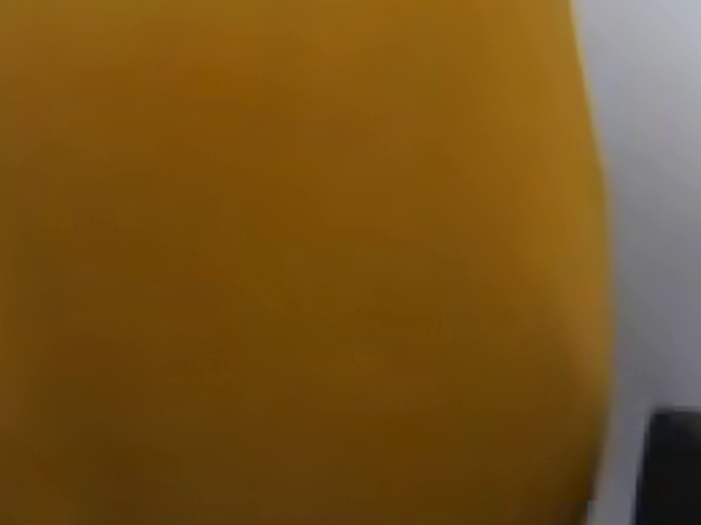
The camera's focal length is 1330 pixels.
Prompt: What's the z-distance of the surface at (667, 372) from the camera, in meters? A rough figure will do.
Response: The camera is 0.16 meters from the surface at (667, 372).

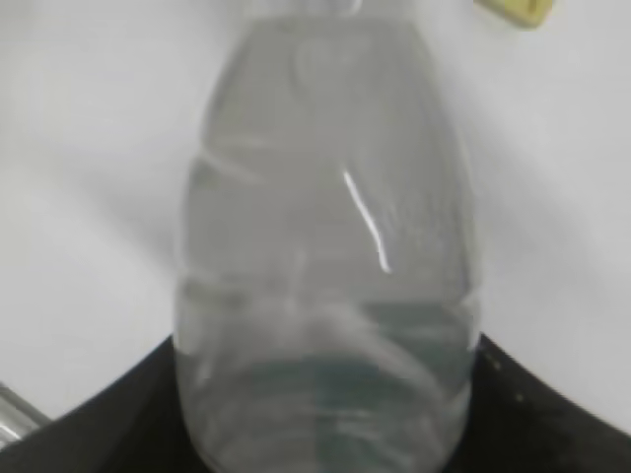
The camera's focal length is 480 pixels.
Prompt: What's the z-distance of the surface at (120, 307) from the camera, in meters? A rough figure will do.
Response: The camera is 0.17 meters from the surface at (120, 307).

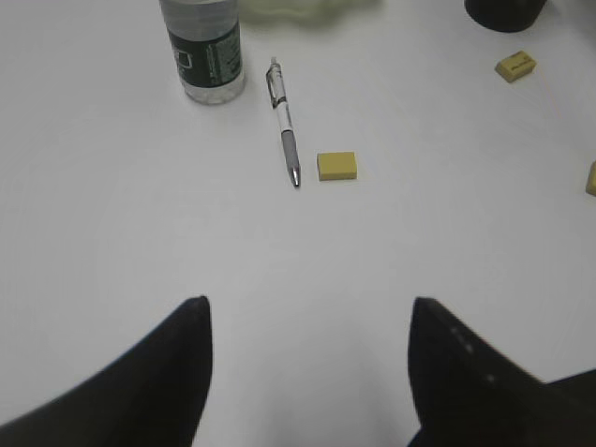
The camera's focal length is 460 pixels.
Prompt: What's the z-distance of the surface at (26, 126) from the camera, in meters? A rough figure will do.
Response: The camera is 0.41 meters from the surface at (26, 126).

